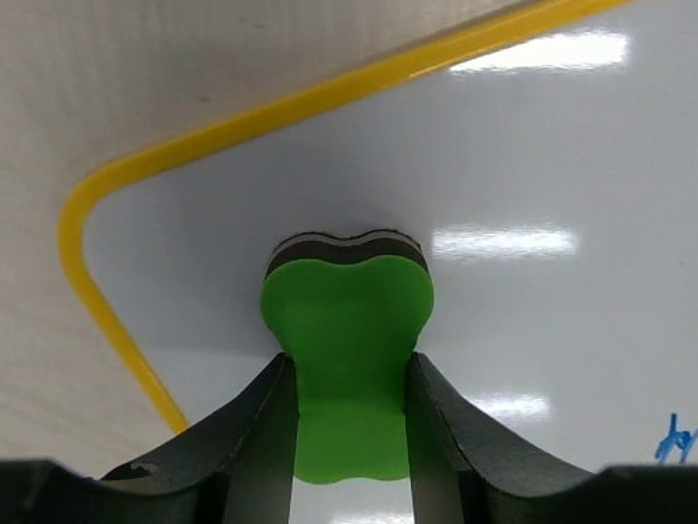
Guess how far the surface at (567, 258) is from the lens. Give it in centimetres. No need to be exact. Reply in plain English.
Seen from the camera, the surface at (567, 258) lies at a depth of 14 centimeters.
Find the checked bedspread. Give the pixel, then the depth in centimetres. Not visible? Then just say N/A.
N/A
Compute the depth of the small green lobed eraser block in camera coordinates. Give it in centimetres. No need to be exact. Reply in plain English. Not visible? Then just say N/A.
The estimated depth of the small green lobed eraser block from the camera is 12 centimeters.
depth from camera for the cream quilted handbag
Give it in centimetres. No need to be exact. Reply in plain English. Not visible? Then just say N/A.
N/A
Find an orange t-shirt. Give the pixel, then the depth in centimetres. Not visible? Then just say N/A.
N/A
